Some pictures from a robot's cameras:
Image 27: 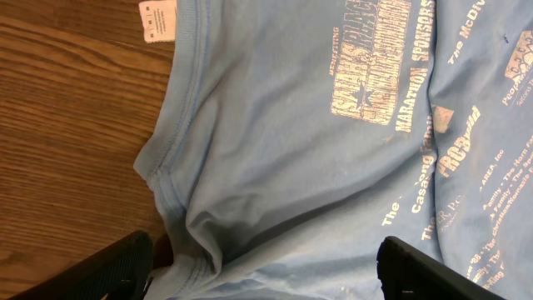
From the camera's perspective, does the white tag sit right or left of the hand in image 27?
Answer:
left
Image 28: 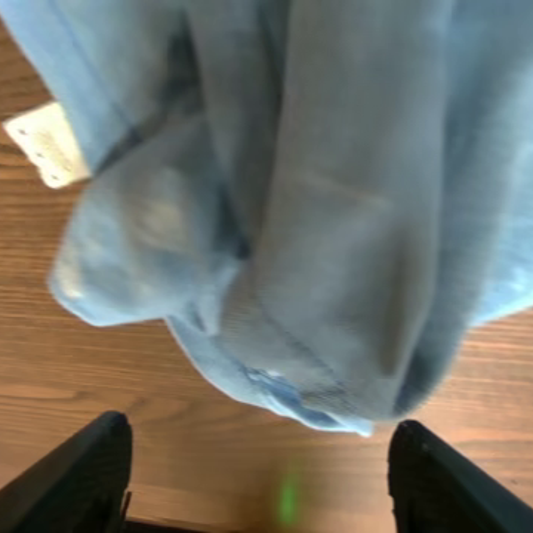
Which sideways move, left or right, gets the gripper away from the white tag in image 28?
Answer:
right
